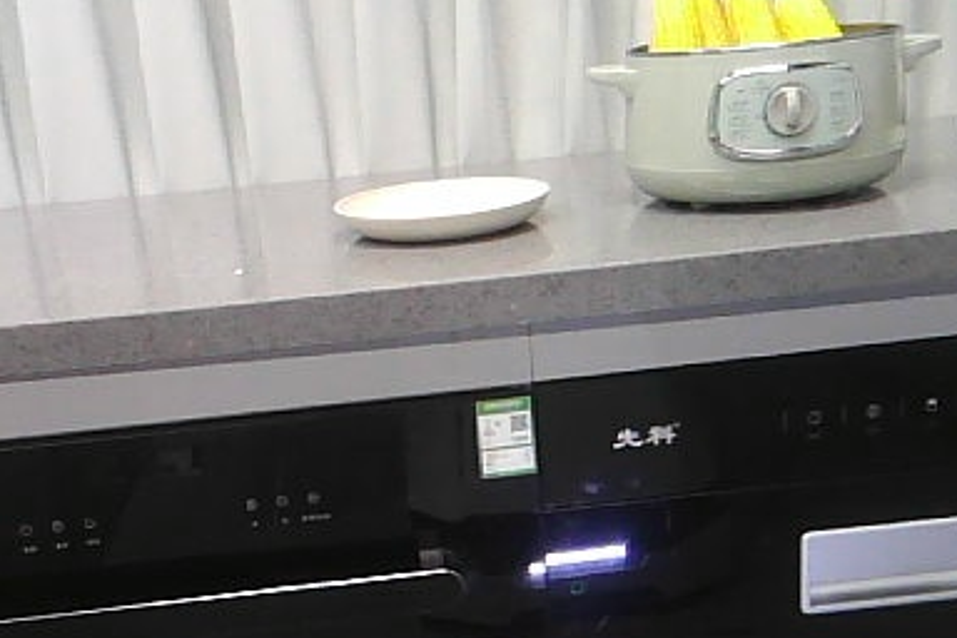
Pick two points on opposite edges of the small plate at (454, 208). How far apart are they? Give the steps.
Real span: about 17.0 cm
Endpoints: (343, 219), (542, 200)
Span in pixels = sqrt((542 - 343)^2 + (219 - 200)^2) = 200 px
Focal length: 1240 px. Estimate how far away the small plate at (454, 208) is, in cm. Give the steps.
Distance from the camera = focal length * real span / span in pixels = 1240 * 17.0 / 200 = 105.4 cm
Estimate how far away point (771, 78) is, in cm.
98.5
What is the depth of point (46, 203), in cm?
149.7
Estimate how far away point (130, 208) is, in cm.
137.8
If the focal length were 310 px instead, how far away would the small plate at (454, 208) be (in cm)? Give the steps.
Distance from the camera = focal length * real span / span in pixels = 310 * 17.0 / 200 = 26.4 cm
